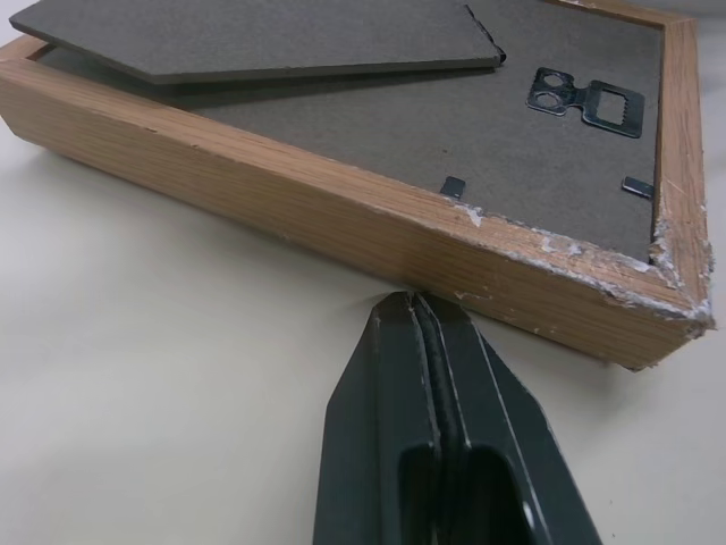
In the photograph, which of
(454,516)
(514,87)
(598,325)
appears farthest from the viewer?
(514,87)

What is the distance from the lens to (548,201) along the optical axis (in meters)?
0.098

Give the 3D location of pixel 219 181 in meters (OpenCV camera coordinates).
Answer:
(-0.032, -0.021, 0.099)

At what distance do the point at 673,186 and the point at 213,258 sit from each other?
10.8 centimetres

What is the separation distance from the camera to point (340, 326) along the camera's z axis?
4.02 inches

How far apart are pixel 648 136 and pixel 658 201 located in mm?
30

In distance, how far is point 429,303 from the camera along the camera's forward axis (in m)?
0.088

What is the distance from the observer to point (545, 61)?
13.9cm

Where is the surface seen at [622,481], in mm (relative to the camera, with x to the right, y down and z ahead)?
(50, 40, 85)

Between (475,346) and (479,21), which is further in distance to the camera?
(479,21)

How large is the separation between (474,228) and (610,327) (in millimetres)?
32

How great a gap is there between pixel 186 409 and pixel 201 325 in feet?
0.064

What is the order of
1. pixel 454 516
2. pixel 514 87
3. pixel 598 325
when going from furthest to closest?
pixel 514 87 > pixel 598 325 > pixel 454 516

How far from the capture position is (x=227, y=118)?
0.106m

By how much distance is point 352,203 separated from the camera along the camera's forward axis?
0.088 m

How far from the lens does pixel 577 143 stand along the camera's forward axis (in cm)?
11.3

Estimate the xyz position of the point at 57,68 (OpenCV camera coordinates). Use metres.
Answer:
(-0.078, -0.052, 0.112)

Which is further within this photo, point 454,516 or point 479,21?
point 479,21

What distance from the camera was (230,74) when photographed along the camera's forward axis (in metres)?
0.106

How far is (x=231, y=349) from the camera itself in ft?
0.317

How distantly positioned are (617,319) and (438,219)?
1.48 inches

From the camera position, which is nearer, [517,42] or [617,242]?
[617,242]

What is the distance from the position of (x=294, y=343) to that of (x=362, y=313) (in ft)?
0.056
